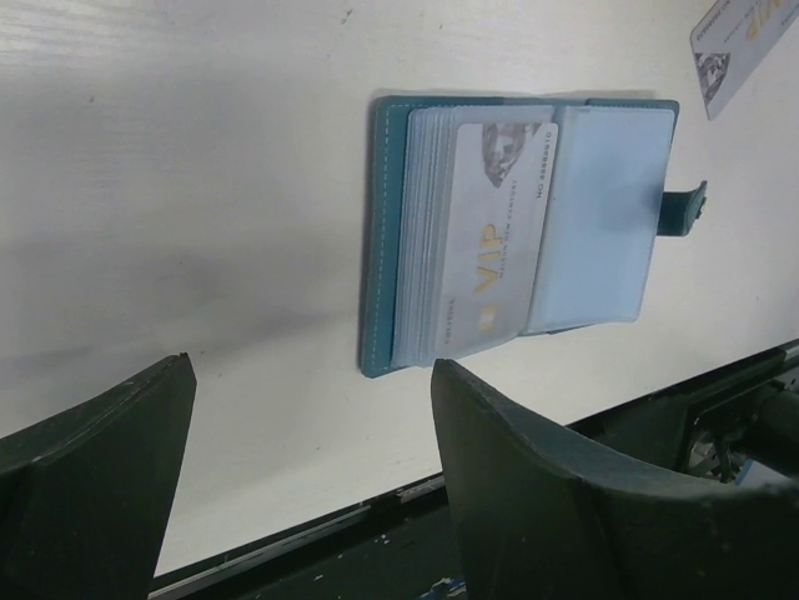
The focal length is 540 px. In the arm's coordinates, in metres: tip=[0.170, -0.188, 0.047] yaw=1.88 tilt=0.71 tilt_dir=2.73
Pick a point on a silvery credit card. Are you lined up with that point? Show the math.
Silvery credit card: pixel (504, 150)
Going straight down, the gripper lands at: (256, 314)
Gap right in the picture ≈ 0.091 m
Gap up in the picture ≈ 0.051 m
Picture right, in the arm's axes = (cos(yaw), sin(yaw)) = (cos(1.88), sin(1.88)) = (-0.304, 0.953)
Picture up, in the arm's axes = (-sin(yaw), cos(yaw)) = (-0.953, -0.304)
Move = gap right × picture right + gap up × picture up = 0.091 × (-0.304, 0.953) + 0.051 × (-0.953, -0.304) = (-0.076, 0.071) m
New position = tip + move = (0.170, -0.188) + (-0.076, 0.071) = (0.094, -0.117) m
Length of the move = √((-0.076)² + 0.071²) = 0.104 m
Lined up (within 0.02 m)? 0.104 ≥ 0.02, so no
